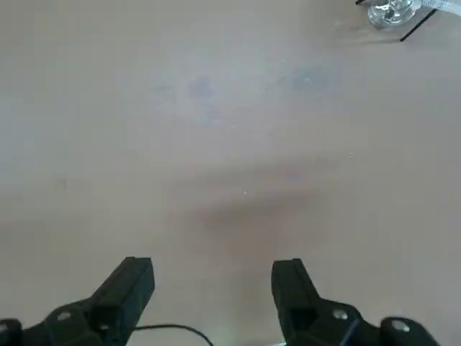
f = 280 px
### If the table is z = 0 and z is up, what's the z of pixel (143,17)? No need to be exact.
0 cm

